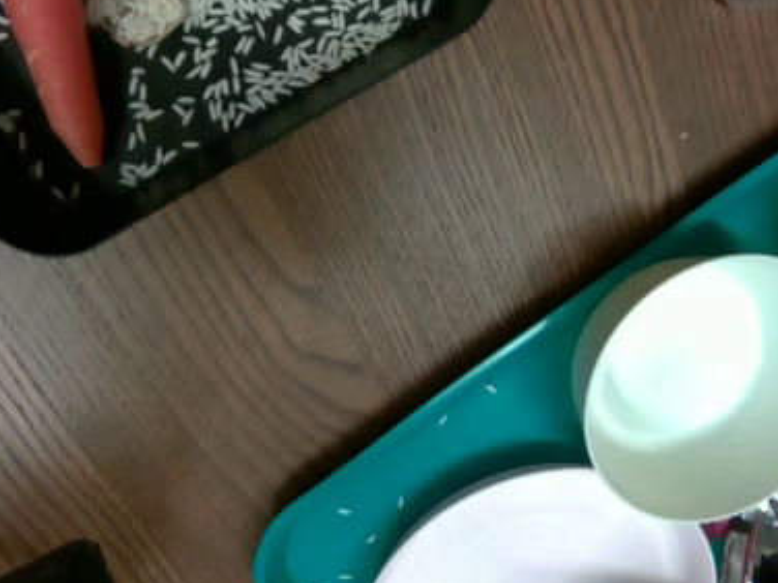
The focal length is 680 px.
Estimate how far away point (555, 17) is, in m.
0.26
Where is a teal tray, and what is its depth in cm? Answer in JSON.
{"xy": [497, 424], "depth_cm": 30.9}
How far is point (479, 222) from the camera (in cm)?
27.9
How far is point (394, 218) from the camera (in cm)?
27.2
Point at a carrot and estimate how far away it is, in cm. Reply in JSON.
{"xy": [46, 5], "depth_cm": 20.2}
